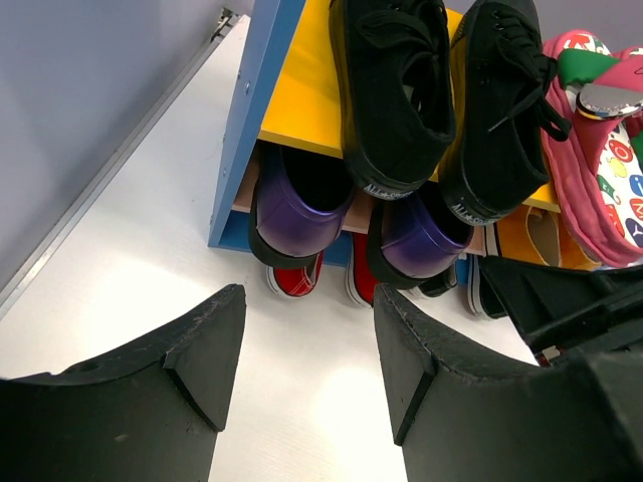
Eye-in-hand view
**What's the camera's distance to the surface at <230, 84>?
(A) 0.602 m
(B) 0.397 m**
A

**Which has the larger distance to the camera, the surface at <341, 339> or the surface at <291, 248>?
(A) the surface at <291, 248>
(B) the surface at <341, 339>**
B

**How far is the surface at <285, 362> from me, looking through this camera?
(A) 0.888 m
(B) 0.499 m
(C) 1.580 m**
B

**Would you say the surface at <144, 434> is behind the surface at <168, 325>, depth-wise, from the camera's view?
(A) Yes
(B) No**
B

**How far off is the surface at <76, 262> from whoever took this picture?
(A) 0.451 m
(B) 2.924 m
(C) 0.841 m
(D) 1.568 m**
A

